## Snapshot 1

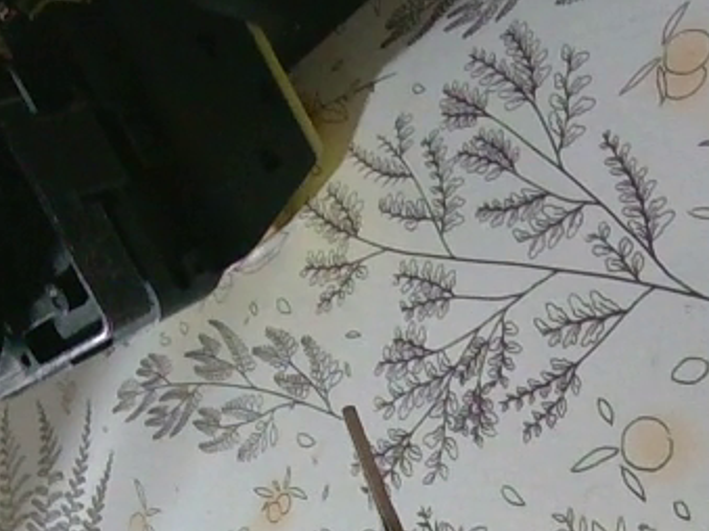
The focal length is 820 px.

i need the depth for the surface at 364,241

around 19.5 centimetres

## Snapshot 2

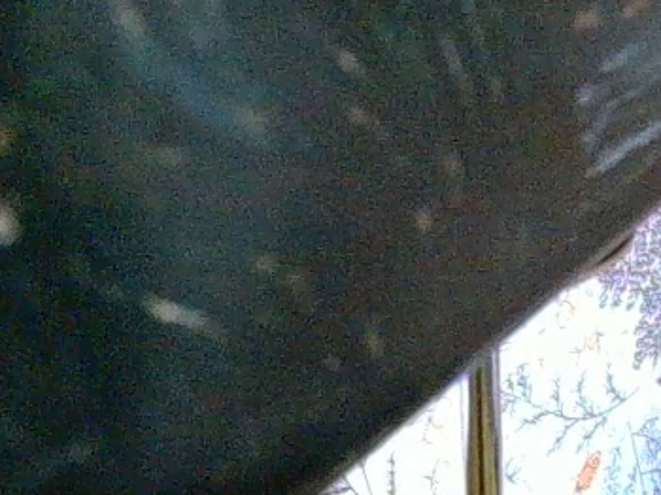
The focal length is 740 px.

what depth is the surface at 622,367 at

around 28.7 centimetres

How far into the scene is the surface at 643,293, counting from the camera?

around 28.4 centimetres

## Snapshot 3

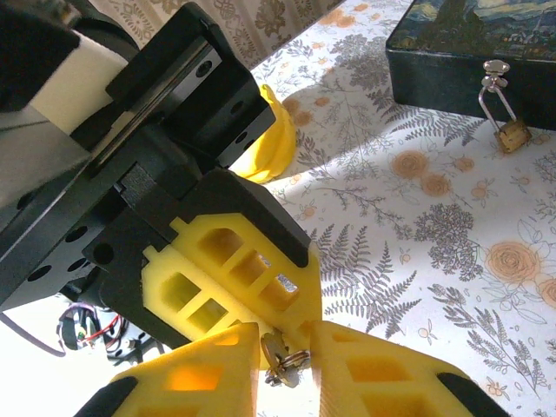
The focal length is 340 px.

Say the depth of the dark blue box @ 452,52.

around 34.6 centimetres

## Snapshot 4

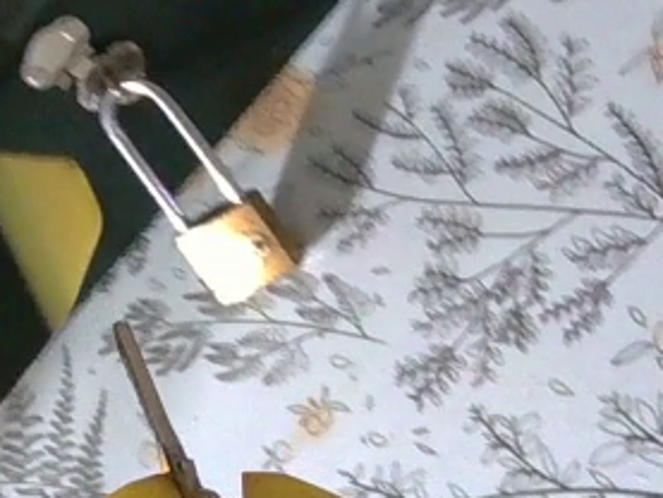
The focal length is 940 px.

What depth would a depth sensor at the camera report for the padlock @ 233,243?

around 26.9 centimetres

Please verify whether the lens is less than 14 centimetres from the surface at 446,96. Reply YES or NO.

NO

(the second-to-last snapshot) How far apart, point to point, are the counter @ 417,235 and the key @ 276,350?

around 28.6 centimetres

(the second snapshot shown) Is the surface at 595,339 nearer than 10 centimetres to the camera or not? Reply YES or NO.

NO

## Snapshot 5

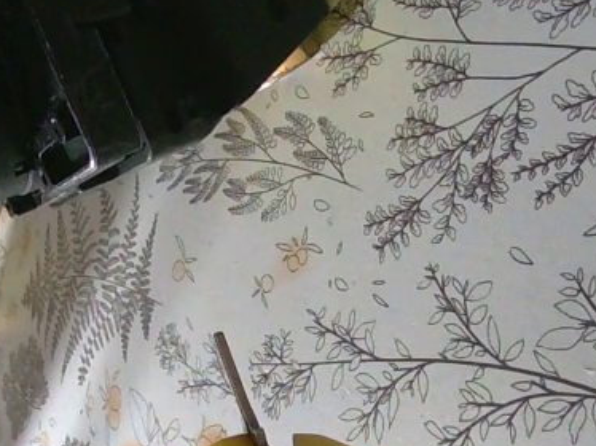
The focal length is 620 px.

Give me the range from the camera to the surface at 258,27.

around 12.7 centimetres

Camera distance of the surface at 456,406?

around 13.3 centimetres

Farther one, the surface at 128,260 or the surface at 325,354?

the surface at 128,260

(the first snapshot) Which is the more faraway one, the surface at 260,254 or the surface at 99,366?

the surface at 99,366

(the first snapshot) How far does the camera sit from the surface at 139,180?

around 16.4 centimetres

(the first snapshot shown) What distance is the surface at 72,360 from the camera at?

around 15.7 centimetres

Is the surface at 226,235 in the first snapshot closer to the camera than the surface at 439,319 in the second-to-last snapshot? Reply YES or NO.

YES

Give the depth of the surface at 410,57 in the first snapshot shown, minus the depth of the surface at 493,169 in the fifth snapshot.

6.6 centimetres

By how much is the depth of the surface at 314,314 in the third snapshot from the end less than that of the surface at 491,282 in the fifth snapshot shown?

2.5 centimetres

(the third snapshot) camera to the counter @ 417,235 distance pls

around 35.2 centimetres

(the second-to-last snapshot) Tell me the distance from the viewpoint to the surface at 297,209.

around 28.4 centimetres

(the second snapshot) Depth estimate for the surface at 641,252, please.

around 27.3 centimetres

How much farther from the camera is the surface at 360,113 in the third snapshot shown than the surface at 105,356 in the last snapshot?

20.4 centimetres

